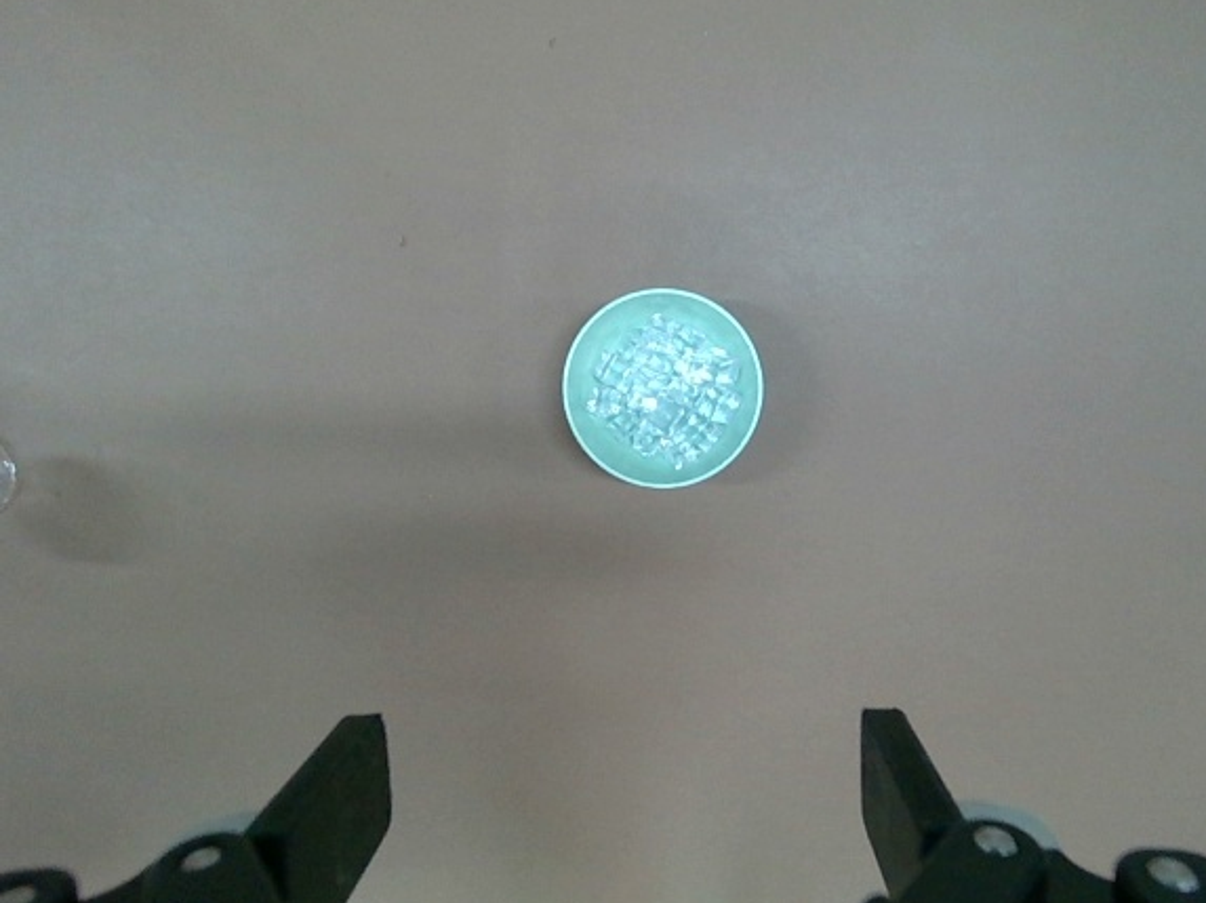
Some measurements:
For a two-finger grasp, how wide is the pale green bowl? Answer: 5.3 inches
